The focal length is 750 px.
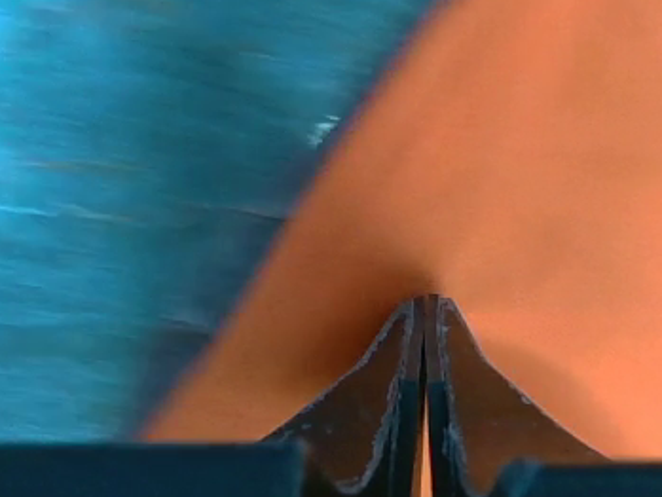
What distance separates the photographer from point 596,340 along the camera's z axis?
171 millimetres

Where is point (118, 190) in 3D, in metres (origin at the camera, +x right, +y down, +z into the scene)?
(-0.035, -0.010, 0.130)

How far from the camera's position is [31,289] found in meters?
0.133

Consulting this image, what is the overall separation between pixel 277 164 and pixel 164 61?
0.026 metres

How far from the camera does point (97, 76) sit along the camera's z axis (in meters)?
0.123

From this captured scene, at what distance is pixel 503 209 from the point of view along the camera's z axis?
0.151 metres

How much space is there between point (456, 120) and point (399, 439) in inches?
2.94

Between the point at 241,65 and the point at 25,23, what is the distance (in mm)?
33

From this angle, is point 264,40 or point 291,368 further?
point 291,368

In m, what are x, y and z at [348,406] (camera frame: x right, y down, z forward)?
(0.002, 0.019, 0.091)

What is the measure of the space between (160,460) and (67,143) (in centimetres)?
10.0

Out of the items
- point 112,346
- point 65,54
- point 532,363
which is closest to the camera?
point 65,54

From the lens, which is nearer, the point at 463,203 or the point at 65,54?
the point at 65,54

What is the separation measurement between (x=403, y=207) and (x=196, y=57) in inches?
1.86

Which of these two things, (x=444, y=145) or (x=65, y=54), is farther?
(x=444, y=145)

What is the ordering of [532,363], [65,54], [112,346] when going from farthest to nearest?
[532,363]
[112,346]
[65,54]

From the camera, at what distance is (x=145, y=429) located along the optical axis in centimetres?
14.9

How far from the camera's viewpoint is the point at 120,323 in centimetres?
13.9

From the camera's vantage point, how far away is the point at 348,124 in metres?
0.136

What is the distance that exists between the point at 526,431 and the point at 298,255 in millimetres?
71

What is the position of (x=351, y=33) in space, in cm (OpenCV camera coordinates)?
(0.4, -3.8, 13.0)

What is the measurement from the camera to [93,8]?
0.119 m

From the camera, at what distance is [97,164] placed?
0.420ft
